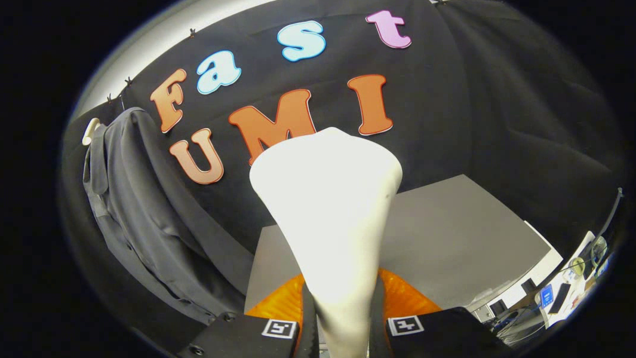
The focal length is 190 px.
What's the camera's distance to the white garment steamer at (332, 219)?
Approximately 10.0 centimetres

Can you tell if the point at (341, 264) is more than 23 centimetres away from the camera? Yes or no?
No

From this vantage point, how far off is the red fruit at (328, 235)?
I can't answer that: there isn't a red fruit in the photo.

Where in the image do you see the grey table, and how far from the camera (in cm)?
(463, 237), 27.0 centimetres

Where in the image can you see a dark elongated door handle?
No dark elongated door handle in view, so I can't say.

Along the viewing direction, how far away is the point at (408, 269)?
Approximately 27.0 centimetres

